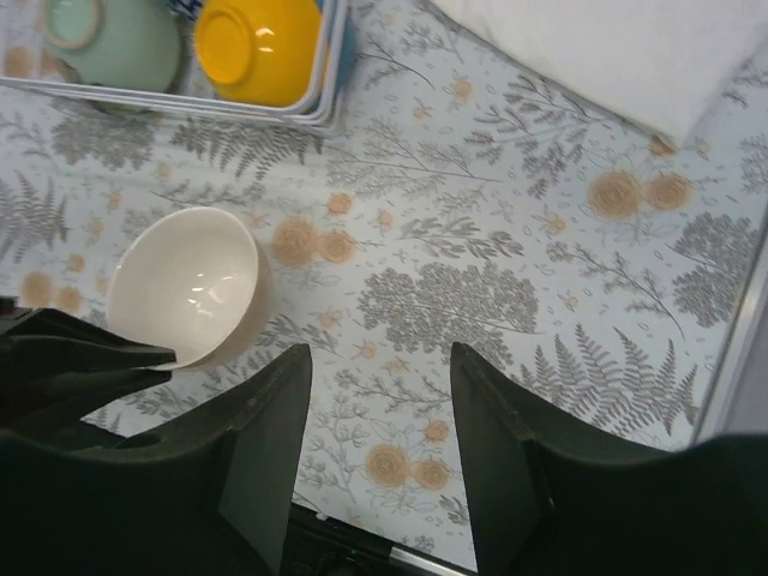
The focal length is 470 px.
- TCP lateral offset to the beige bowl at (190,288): 149 mm to the left
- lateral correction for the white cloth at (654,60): right
